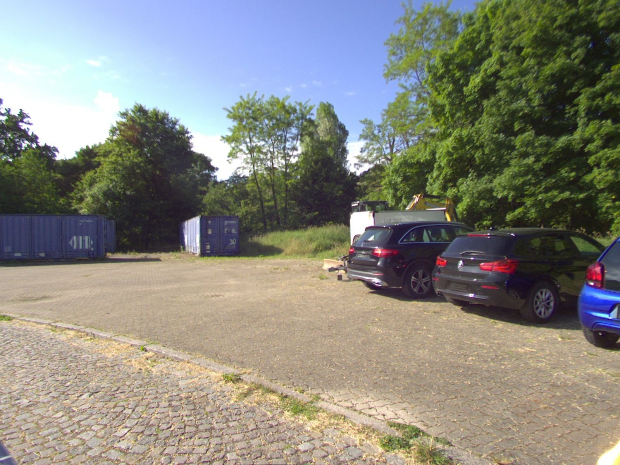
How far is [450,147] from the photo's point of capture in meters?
21.8

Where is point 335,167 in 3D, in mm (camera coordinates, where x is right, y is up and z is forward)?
(2578, 6592, 41046)

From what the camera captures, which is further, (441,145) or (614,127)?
(441,145)

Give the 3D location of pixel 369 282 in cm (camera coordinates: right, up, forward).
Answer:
(144, -120, 964)

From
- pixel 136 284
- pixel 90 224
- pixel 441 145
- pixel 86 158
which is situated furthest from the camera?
pixel 86 158

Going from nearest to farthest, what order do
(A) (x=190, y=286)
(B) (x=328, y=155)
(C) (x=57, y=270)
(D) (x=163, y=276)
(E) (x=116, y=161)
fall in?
(A) (x=190, y=286) → (D) (x=163, y=276) → (C) (x=57, y=270) → (E) (x=116, y=161) → (B) (x=328, y=155)

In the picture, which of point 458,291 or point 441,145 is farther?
point 441,145

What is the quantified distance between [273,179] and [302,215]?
22.1 feet

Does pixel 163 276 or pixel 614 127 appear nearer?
pixel 163 276

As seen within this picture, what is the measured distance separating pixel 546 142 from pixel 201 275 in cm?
1641

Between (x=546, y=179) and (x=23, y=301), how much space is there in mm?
19944

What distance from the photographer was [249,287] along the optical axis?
10.5 meters

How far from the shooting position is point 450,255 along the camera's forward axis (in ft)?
22.7

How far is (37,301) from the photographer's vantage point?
340 inches

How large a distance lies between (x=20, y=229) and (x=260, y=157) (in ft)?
73.6

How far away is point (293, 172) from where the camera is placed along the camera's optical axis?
1449 inches

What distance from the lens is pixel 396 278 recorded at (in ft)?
26.4

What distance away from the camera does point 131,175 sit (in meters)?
42.0

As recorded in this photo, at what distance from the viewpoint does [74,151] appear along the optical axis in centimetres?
6417

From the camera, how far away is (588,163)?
17.6 m

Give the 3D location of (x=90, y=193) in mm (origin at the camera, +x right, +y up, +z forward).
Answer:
(-19692, 3421, 33304)

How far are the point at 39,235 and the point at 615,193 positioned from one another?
27.5 metres

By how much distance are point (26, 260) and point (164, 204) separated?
17339mm
